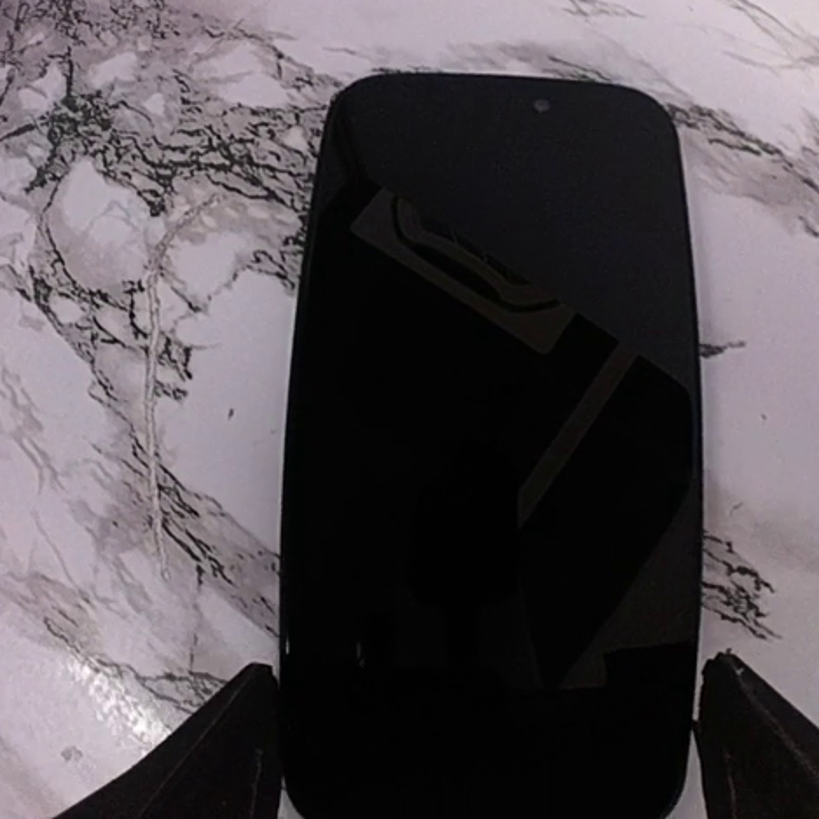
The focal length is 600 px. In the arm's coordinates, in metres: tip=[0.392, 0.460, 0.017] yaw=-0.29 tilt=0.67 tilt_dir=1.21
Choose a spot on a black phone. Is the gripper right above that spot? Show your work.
Black phone: at (491, 540)
Where the gripper would land: (493, 700)
Offset right in the picture ~ 0.000 m
Offset up in the picture ~ 0.028 m
Picture right, in the arm's axes = (cos(yaw), sin(yaw)) = (cos(-0.29), sin(-0.29)) = (0.958, -0.286)
Picture up, in the arm's axes = (-sin(yaw), cos(yaw)) = (0.286, 0.958)
Move = offset right * picture right + offset up * picture up = 0.000 * (0.958, -0.286) + 0.028 * (0.286, 0.958) = (0.008, 0.027) m
Target = tip + move = (0.392, 0.460) + (0.008, 0.027) = (0.400, 0.487) m
Distance to move = sqrt(0.008**2 + 0.027**2) = 0.028 m
Lined up (within 0.02 m)? 0.028 >= 0.02, so no
